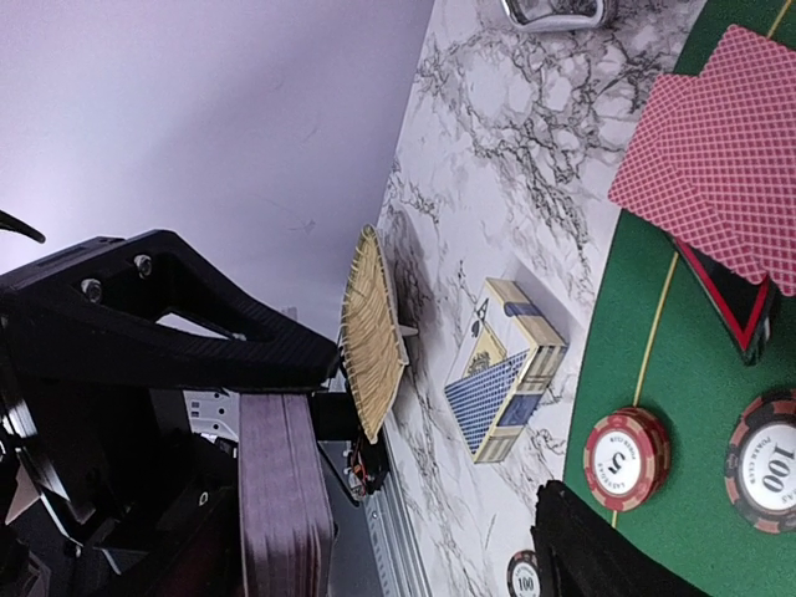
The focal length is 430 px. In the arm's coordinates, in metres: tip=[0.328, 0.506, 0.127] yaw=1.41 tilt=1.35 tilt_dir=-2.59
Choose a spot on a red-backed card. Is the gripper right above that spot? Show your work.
Red-backed card: pixel (728, 139)
Going straight down, the gripper lands at: (662, 469)
Error right in the image ≈ 0.063 m
Error up in the image ≈ 0.101 m
Image right, in the arm's axes = (cos(yaw), sin(yaw)) = (cos(1.41), sin(1.41)) = (0.160, 0.987)
Image up, in the arm's axes = (-sin(yaw), cos(yaw)) = (-0.987, 0.160)
Move = error right * image right + error up * image up = 0.063 * (0.160, 0.987) + 0.101 * (-0.987, 0.160) = (-0.090, 0.078) m
New position = tip + move = (0.328, 0.506) + (-0.090, 0.078) = (0.238, 0.584) m
Distance to move = sqrt((-0.090)^2 + 0.078^2) = 0.119 m
Lined up (within 0.02 m)? 0.119 >= 0.02, so no
